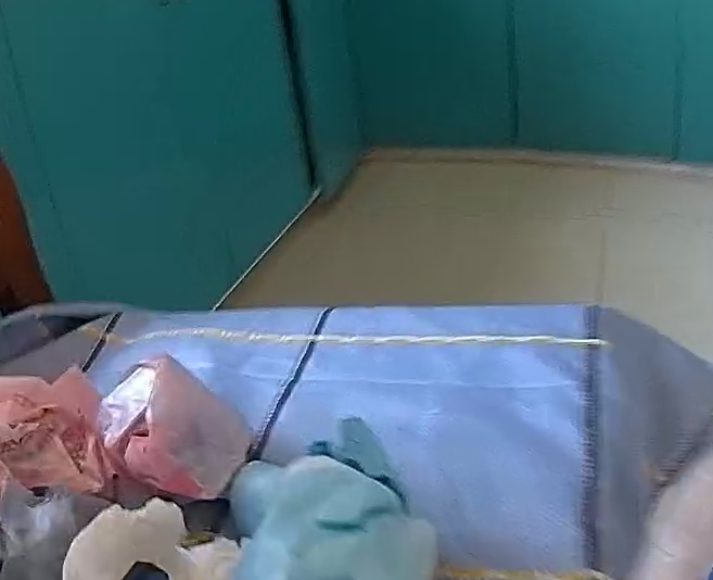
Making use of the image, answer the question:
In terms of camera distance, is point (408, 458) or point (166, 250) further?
point (166, 250)

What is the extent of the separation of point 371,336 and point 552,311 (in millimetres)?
109

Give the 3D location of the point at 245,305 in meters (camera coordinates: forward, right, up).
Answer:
(1.304, -0.218, -0.028)

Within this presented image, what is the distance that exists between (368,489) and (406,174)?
1.60 meters

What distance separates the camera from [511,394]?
1.074ft

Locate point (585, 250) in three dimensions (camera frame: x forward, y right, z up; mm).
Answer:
(1332, 472, 90)

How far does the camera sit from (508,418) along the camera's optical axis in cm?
31.2

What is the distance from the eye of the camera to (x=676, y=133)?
1548 mm

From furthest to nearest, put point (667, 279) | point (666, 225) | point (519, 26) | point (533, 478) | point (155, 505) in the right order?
point (519, 26) > point (666, 225) > point (667, 279) > point (533, 478) > point (155, 505)

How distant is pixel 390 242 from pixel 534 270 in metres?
0.34

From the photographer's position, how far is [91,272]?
35.67 inches

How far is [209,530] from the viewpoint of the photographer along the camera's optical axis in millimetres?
282

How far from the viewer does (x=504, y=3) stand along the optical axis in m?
1.54

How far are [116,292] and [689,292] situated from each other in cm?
100.6

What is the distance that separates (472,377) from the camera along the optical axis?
13.62 inches

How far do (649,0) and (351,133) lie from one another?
836 mm

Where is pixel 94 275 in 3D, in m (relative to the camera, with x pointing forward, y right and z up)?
(0.914, -0.378, 0.029)

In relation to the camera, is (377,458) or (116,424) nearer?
(377,458)

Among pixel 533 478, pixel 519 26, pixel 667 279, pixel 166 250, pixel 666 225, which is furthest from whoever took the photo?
pixel 519 26

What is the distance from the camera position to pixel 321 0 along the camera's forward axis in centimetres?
151.5

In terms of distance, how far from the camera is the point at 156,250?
3.463 ft

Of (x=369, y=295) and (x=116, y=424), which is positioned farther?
(x=369, y=295)

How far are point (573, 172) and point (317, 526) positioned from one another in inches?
64.22
